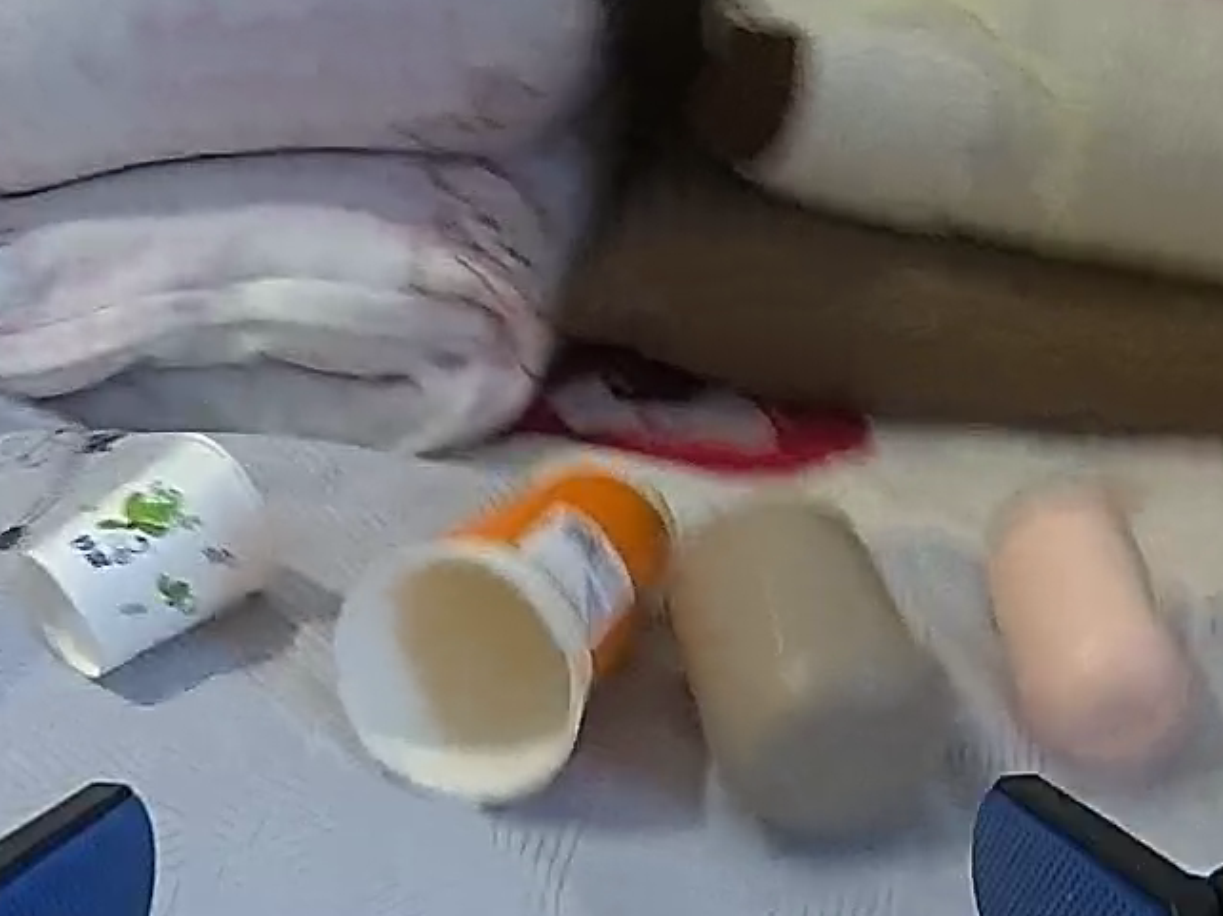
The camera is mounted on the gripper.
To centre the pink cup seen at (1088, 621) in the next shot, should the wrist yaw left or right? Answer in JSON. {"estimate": "right"}
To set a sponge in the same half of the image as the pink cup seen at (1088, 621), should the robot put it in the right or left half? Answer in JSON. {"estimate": "right"}
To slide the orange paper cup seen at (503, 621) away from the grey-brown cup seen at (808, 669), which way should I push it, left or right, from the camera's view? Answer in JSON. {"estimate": "left"}
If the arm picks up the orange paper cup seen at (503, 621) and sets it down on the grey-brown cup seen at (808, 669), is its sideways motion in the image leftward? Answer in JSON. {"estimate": "no"}
